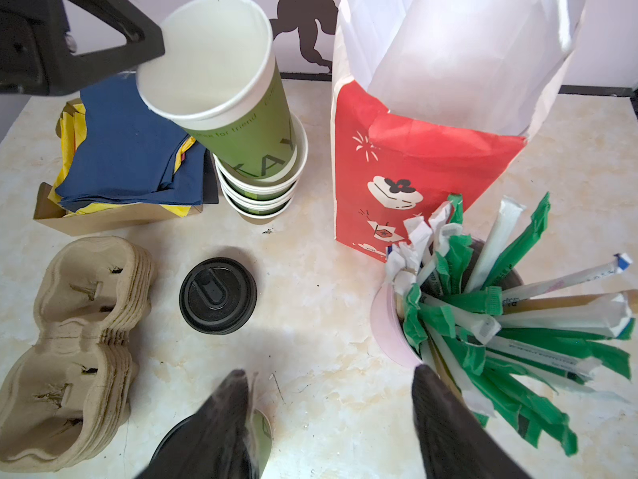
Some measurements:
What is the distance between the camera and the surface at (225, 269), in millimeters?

Roughly 347 mm

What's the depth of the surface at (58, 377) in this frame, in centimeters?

Roughly 31.8 cm

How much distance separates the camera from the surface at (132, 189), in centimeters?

Roughly 39.4 cm

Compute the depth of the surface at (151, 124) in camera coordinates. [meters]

Roughly 0.423 m

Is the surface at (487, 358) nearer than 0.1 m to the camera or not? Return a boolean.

False

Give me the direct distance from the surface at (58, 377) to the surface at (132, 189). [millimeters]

Roughly 227 mm

